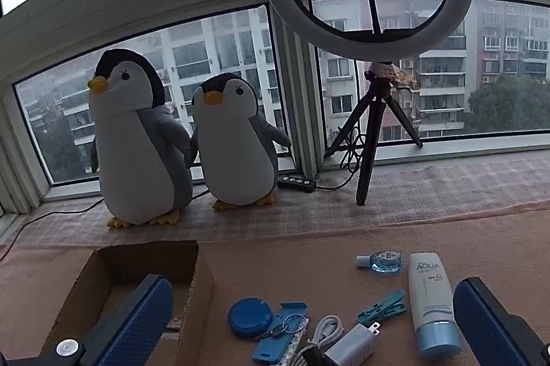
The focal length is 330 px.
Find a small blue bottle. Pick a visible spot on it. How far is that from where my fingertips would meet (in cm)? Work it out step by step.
Where the fingertips would meet: pixel (314, 273), depth ≈ 12.9 cm
Small blue bottle: pixel (386, 260), depth ≈ 38.7 cm
Ahead = object depth − fingertip depth = 38.7 − 12.9 = 25.8 cm
Right of the fingertips ≈ 8.9 cm
Down from the fingertips ≈ 5.9 cm
Total distance = √(ahead² + right² + down²) = √(25.8² + 8.9² + 5.9²) = 27.9 cm
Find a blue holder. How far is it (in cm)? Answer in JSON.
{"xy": [270, 350], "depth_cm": 30.3}
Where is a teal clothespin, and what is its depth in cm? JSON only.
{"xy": [389, 307], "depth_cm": 32.4}
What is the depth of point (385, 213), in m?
0.496
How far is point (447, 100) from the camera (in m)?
0.602
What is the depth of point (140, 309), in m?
0.087
